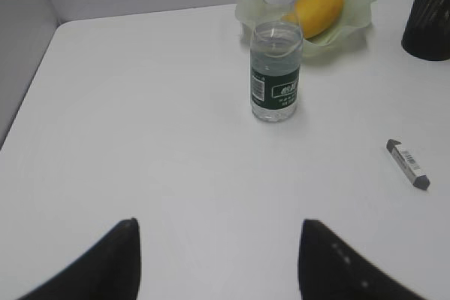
<question>State whether the gripper appears to the left or right of the bottle in the photo.</question>
<answer>Left</answer>
<question>Would a straight-line move of 0.2 metres from the gripper's fingertips be too short to reach the rectangular eraser? (yes/no)</question>
<answer>Yes</answer>
<question>Should the bottle go down or up in the frame in order to reach the rectangular eraser?</question>
<answer>Down</answer>
